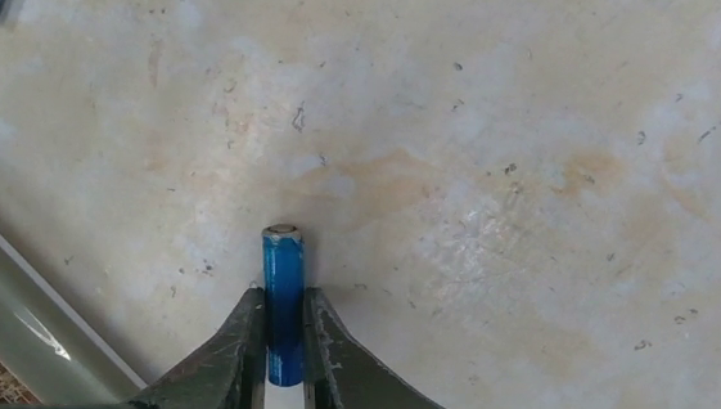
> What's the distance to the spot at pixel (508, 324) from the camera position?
153 mm
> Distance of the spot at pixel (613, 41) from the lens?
138 mm
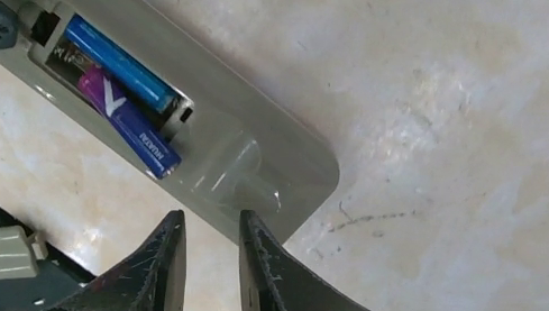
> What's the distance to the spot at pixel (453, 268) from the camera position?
193 mm
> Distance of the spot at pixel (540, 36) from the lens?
165 mm
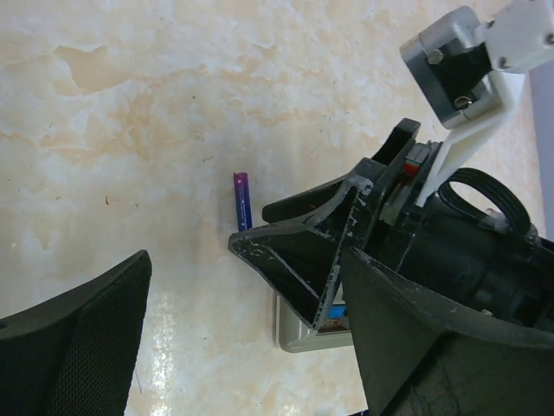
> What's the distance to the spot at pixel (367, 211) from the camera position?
164 mm
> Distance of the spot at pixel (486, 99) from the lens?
144 mm
